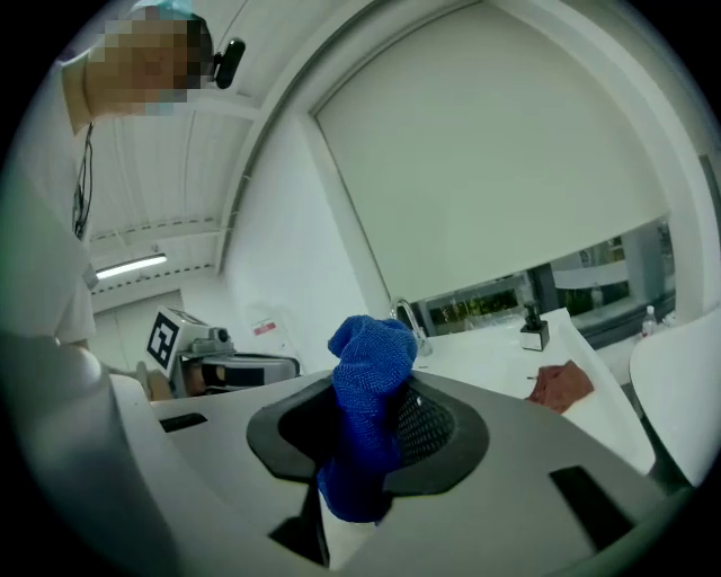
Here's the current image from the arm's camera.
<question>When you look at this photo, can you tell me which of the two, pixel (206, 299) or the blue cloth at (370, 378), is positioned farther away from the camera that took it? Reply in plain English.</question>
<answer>Of pixel (206, 299) and the blue cloth at (370, 378), the one with the larger depth is pixel (206, 299).</answer>
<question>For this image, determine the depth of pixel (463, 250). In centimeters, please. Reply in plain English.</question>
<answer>From where the picture was taken, pixel (463, 250) is about 63.1 cm away.</answer>
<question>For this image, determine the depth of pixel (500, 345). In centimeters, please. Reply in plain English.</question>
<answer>From the lens, pixel (500, 345) is about 41.0 cm away.</answer>
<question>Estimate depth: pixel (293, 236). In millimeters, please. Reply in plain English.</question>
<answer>The camera is separated from pixel (293, 236) by 1101 mm.</answer>
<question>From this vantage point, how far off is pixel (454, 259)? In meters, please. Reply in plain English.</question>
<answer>Relative to the camera, pixel (454, 259) sits at a depth of 0.661 m.</answer>
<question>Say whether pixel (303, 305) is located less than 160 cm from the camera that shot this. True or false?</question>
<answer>true</answer>
